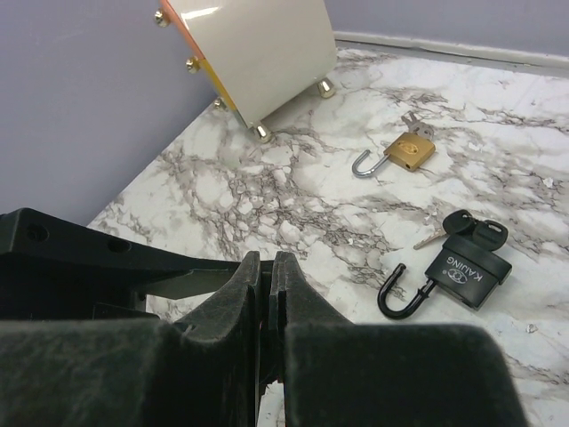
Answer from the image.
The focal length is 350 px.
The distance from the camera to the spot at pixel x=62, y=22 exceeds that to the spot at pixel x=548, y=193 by 8.1 inches.
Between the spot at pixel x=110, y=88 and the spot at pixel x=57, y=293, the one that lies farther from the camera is the spot at pixel x=110, y=88.
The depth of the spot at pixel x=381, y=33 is 23.8 inches.
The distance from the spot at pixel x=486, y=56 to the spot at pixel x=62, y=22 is 25.2 inches.
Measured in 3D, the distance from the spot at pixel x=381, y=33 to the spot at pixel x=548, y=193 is 16.0 inches.
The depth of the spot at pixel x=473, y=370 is 1.2 inches.
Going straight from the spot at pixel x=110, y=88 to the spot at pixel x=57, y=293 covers 22.7 inches.
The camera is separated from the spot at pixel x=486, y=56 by 19.2 inches.
